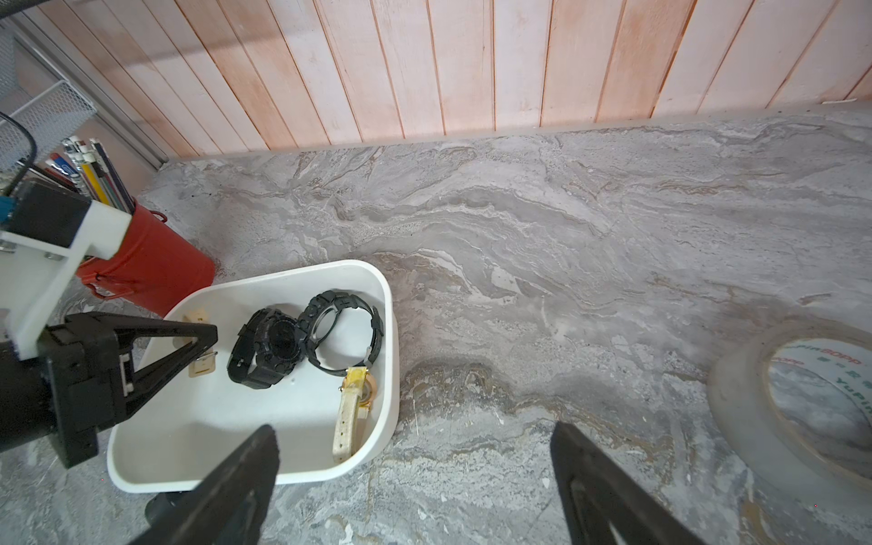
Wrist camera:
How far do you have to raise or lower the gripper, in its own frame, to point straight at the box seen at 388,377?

down: 79 millimeters

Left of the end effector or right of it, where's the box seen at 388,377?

left

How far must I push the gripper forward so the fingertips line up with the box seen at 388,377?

about 105 millimeters

